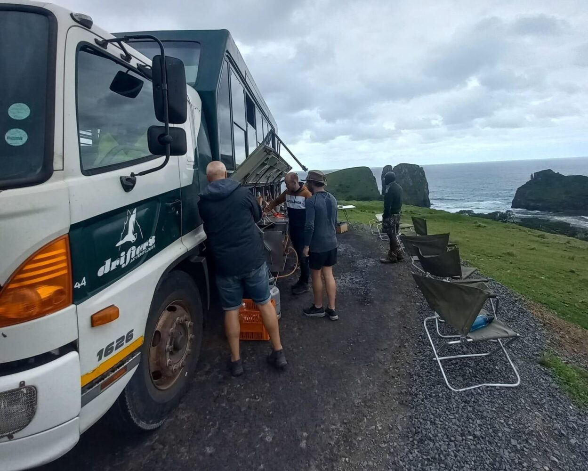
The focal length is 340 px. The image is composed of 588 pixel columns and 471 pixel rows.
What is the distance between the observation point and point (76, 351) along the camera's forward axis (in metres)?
1.63

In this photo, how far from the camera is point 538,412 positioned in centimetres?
282

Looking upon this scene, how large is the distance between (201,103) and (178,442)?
296 centimetres

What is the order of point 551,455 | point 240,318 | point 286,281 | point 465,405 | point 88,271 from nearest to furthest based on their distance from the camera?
point 88,271 → point 551,455 → point 465,405 → point 240,318 → point 286,281

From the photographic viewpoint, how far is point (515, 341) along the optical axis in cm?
403

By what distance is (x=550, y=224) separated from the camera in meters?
25.0

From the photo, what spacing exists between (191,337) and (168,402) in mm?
531

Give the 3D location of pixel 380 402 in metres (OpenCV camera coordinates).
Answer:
(0.75, 1.45, 2.95)

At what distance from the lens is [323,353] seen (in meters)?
3.74

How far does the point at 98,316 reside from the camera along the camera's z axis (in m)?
1.74

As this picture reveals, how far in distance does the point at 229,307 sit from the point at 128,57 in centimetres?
213

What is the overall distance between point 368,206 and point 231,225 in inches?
867

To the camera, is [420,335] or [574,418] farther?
[420,335]

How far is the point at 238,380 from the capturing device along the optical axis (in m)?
3.22

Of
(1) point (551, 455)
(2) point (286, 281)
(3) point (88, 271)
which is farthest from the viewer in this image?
(2) point (286, 281)

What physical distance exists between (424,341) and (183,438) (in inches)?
110

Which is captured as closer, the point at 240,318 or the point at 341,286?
the point at 240,318

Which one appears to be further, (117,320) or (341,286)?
(341,286)

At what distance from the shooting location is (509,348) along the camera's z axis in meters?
3.88

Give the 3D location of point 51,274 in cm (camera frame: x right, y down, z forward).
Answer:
(-108, 18, 152)

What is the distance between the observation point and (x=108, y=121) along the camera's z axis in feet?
6.72

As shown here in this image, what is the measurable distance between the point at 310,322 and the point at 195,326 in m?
1.87

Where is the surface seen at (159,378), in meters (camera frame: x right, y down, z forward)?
(-1.03, 1.10, 2.61)
